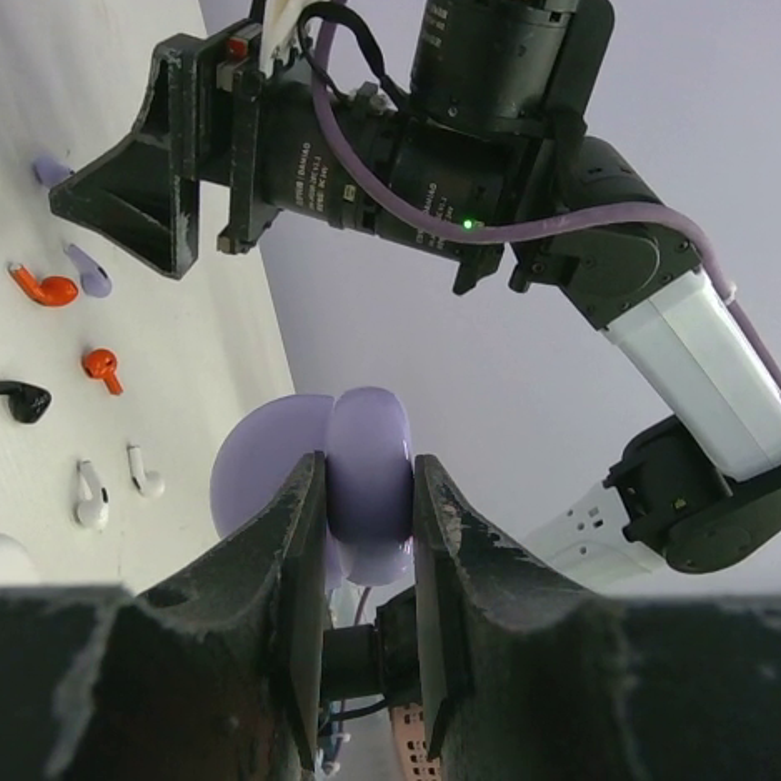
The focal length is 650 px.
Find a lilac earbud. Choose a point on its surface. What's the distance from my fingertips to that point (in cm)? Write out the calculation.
Where the fingertips would meet: at (369, 464), depth ≈ 14.9 cm
Lilac earbud: at (97, 285), depth ≈ 34.4 cm
Ahead = object depth - fingertip depth = 34.4 - 14.9 = 19.5 cm
Right of the fingertips ≈ -14.8 cm
Down from the fingertips ≈ -7.0 cm
Distance = √(ahead² + right² + down²) = √(19.5² + (-14.8)² + (-7.0)²) = 25.5 cm
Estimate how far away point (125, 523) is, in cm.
34.0
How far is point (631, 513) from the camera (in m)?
0.461
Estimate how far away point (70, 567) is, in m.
0.287
